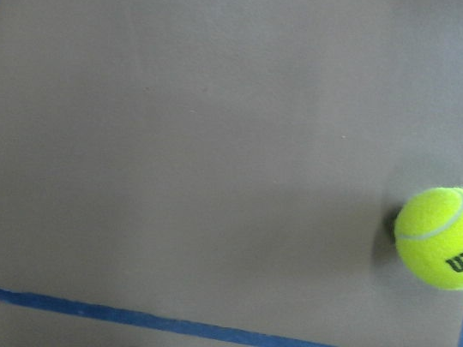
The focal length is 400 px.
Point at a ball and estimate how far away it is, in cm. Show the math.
Position in the image: (446, 227)
Edge pixels: (446, 188), (446, 289)
Apparent size = 289 - 188 = 101 px
Physical size: about 6.6 cm
Depth = focal length * physical size / apparent size = 400 * 6.6 / 101 = 26.1 cm
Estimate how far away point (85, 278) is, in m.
0.270
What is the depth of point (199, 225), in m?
0.282
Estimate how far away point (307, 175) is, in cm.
29.5
